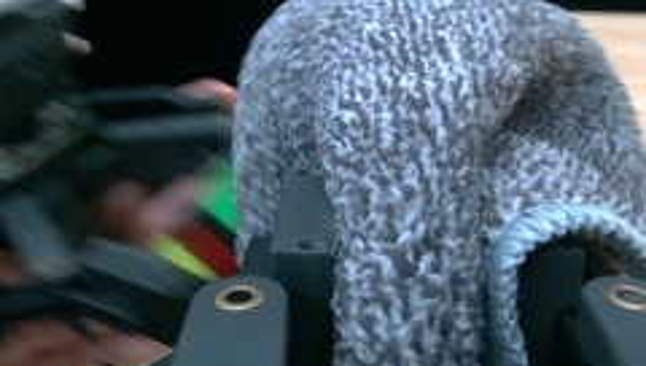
I want to know how far the grey knitted sock at (432, 117) is from the camera. (Unit: m)
0.081 metres
I want to know how far point (588, 87) is from the camera. (Unit: m)
0.098 metres
I want to know how far point (74, 305) is from the camera. (Unit: m)
0.153 metres
